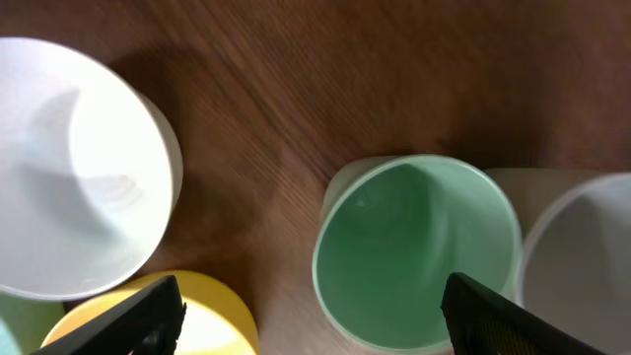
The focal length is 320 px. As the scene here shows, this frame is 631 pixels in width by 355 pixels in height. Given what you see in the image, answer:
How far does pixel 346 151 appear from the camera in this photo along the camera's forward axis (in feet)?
0.633

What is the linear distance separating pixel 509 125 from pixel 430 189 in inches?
2.74

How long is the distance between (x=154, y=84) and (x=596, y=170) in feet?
0.905

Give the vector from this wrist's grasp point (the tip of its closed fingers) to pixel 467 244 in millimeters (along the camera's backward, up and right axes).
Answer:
(-46, 5, 68)

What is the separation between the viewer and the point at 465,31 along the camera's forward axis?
0.183 m

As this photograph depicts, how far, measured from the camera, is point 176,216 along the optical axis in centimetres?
19.7

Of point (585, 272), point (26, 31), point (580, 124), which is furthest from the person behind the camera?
point (580, 124)

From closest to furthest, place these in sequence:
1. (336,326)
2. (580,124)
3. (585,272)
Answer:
(336,326), (585,272), (580,124)

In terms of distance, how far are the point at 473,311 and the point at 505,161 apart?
149 millimetres

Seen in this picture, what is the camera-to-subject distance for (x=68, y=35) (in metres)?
0.176

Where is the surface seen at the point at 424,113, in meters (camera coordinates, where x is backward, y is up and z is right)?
(-0.191, 0.038, 0.064)

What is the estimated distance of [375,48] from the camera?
18.3cm

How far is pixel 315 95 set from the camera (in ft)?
0.613

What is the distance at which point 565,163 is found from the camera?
7.87 inches

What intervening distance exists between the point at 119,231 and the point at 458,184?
191 mm

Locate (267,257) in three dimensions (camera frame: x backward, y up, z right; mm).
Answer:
(-203, -51, -31)

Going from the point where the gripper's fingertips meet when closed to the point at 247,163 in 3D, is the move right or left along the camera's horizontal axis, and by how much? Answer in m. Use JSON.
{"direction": "left", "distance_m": 0.040}

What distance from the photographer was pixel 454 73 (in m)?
0.187

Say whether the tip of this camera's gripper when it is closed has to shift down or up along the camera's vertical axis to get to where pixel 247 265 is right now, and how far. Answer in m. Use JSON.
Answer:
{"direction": "down", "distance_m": 0.022}

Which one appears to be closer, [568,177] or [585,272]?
[568,177]

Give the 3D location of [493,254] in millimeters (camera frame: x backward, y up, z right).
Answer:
(-125, -30, 69)

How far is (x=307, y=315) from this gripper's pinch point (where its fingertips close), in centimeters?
13.0

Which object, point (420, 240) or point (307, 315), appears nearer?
point (420, 240)

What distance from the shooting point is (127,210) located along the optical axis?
0.193 m

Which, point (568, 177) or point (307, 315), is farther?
point (307, 315)

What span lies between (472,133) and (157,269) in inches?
8.43
